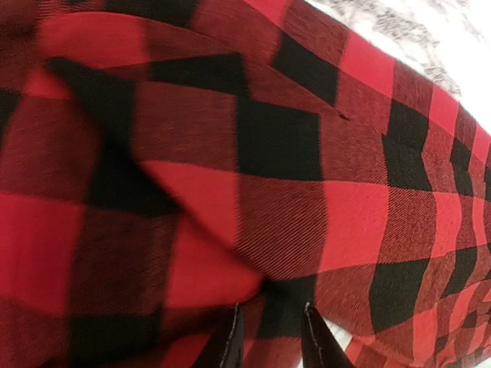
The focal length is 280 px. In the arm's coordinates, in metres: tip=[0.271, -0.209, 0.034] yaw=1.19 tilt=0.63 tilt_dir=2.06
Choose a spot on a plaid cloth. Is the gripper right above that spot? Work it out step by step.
Plaid cloth: pixel (213, 150)
Spot straight below the gripper: (268, 316)
Error right in the picture ≈ -0.019 m
Error up in the picture ≈ 0.061 m
Picture right, in the arm's axes = (cos(yaw), sin(yaw)) = (cos(1.19), sin(1.19)) = (0.372, 0.928)
Picture up, in the arm's axes = (-sin(yaw), cos(yaw)) = (-0.928, 0.372)
Move = error right · picture right + error up · picture up = -0.019 · (0.372, 0.928) + 0.061 · (-0.928, 0.372) = (-0.064, 0.005) m
Target = tip + move = (0.271, -0.209) + (-0.064, 0.005) = (0.207, -0.204) m
Distance to move = √((-0.064)² + 0.005²) = 0.064 m
Lined up (within 0.02 m)? 0.064 ≥ 0.02, so no
